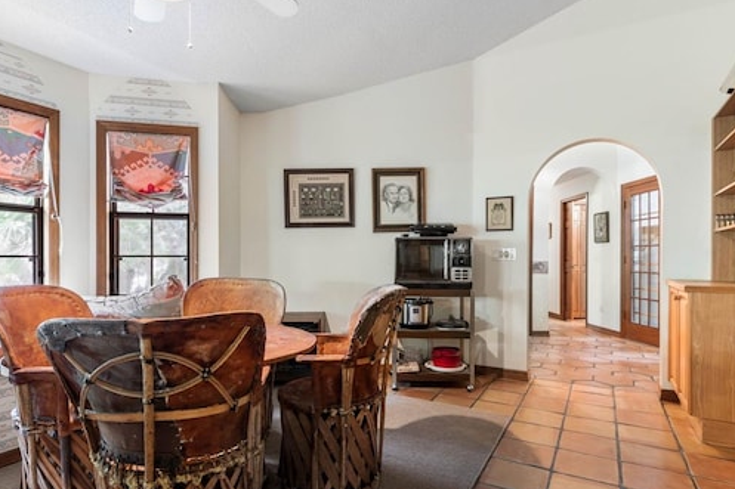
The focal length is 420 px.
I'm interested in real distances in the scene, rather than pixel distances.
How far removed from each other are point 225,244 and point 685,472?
3.42 m

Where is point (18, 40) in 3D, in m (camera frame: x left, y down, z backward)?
(2.29, -1.33, -2.69)

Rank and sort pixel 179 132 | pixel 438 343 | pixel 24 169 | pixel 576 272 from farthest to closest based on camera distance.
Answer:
pixel 576 272, pixel 438 343, pixel 179 132, pixel 24 169

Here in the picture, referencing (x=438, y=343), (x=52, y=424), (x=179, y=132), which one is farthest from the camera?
(x=438, y=343)

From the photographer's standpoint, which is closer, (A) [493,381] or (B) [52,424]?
(B) [52,424]

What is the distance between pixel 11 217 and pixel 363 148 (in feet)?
9.28

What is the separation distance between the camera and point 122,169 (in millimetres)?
3241

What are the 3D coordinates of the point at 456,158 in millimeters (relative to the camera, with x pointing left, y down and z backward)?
(-819, -797, -3979)

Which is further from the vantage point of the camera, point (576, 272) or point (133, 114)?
point (576, 272)

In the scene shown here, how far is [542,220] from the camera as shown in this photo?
6207mm

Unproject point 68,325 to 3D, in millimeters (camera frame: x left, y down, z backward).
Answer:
(804, 219, -1084)

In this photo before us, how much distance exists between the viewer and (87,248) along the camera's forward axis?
3.14m

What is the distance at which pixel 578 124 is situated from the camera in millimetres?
3580

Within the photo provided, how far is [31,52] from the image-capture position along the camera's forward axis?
2830 millimetres

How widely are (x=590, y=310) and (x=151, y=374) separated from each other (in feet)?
21.9

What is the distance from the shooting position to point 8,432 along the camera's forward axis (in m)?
2.08

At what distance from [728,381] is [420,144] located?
2807 mm

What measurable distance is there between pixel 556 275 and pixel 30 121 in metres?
7.22

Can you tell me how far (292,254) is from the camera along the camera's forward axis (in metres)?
4.09

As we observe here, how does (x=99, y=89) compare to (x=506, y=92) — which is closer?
(x=99, y=89)

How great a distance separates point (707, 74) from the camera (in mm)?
3168

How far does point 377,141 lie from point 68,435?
10.8 feet

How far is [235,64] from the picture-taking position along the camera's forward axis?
10.5 ft
